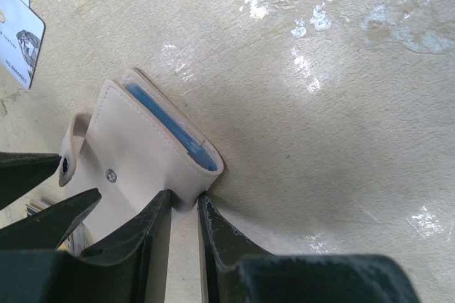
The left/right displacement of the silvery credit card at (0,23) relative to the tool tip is 133 millimetres to the left.
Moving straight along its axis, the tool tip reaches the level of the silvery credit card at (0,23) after 116 millimetres.
